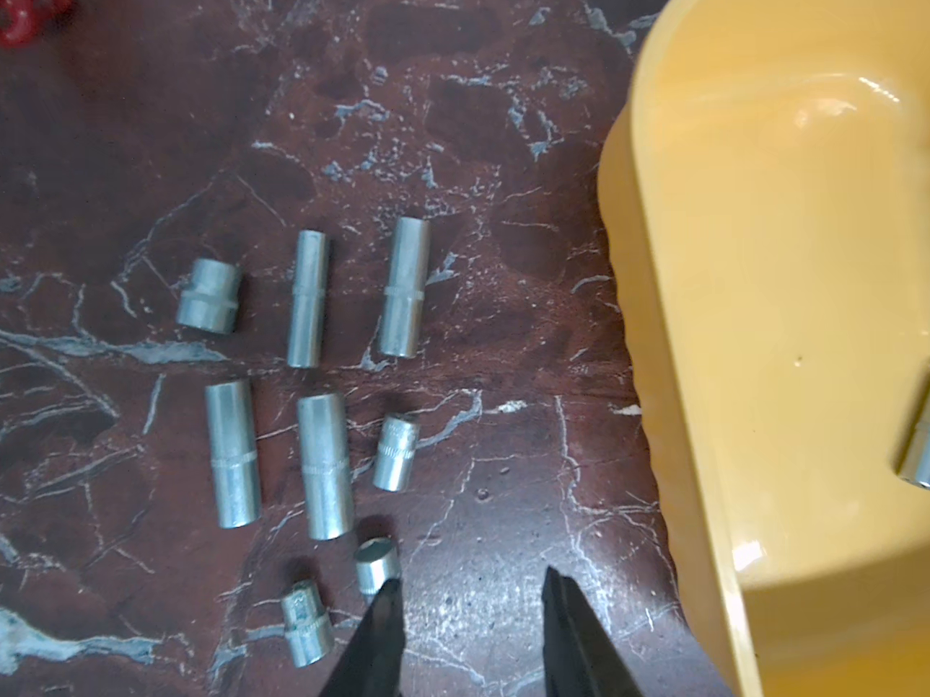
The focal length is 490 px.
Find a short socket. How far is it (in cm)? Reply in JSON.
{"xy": [211, 293], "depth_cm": 16.8}
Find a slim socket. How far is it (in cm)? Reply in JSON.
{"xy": [326, 471], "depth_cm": 17.2}
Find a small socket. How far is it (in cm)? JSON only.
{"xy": [398, 440], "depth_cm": 17.7}
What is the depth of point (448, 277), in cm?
19.2
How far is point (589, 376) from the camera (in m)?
0.196
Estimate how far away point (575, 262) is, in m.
0.196
